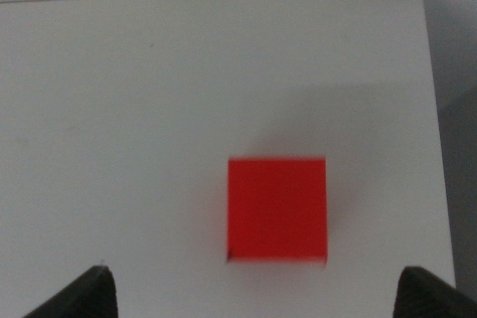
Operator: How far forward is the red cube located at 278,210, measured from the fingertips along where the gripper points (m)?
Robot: Approx. 0.108 meters.
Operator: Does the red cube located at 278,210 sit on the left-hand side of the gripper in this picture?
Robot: No.
